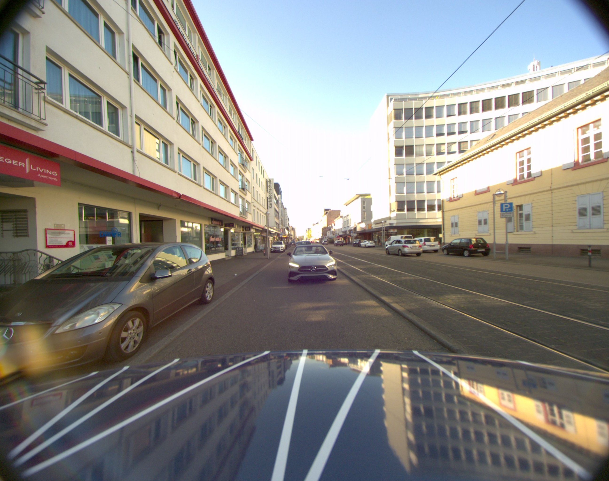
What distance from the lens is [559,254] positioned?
1368 cm

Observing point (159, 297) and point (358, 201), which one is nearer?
point (159, 297)

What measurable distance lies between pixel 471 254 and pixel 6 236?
22.2m

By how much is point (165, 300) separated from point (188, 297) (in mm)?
721

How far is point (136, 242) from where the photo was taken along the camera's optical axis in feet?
27.7

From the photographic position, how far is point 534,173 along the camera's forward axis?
49.2 ft

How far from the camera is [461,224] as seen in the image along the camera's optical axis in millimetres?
21879

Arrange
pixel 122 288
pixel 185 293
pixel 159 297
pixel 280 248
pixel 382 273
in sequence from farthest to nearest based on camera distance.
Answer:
pixel 280 248
pixel 382 273
pixel 185 293
pixel 159 297
pixel 122 288

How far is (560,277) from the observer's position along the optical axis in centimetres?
816

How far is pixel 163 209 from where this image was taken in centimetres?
1024

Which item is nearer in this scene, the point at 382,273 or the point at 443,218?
the point at 382,273

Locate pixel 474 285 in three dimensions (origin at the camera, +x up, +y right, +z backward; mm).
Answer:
(-1361, 5365, -6784)

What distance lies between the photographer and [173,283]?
394 centimetres

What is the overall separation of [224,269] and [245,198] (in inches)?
585

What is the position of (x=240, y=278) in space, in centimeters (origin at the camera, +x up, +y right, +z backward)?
(-166, -303, -985)

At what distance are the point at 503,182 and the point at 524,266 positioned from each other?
964cm

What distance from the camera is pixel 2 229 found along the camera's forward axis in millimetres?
5173

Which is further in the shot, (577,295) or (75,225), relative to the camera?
(75,225)

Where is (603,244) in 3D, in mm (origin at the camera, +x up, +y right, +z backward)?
(-71, 16284, -11699)

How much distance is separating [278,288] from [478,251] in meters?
15.8

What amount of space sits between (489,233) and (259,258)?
819 inches

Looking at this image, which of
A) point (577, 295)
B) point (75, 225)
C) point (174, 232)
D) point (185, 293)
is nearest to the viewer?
point (185, 293)

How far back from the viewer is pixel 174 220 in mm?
11141
